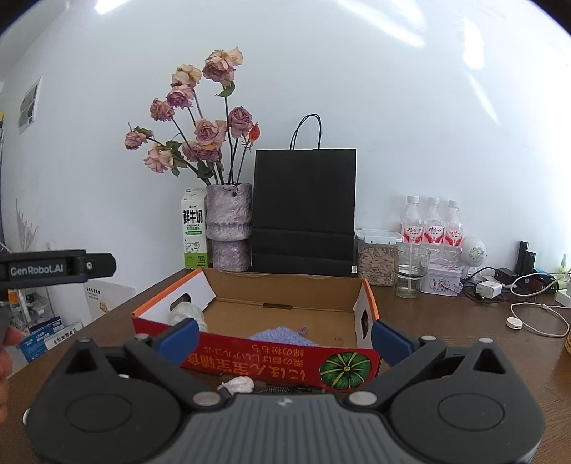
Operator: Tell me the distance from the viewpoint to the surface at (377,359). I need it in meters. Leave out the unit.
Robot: 0.271
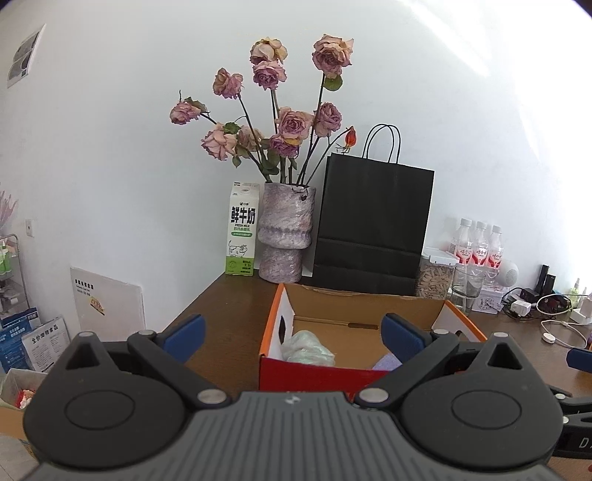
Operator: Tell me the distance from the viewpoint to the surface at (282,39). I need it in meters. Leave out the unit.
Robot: 0.647
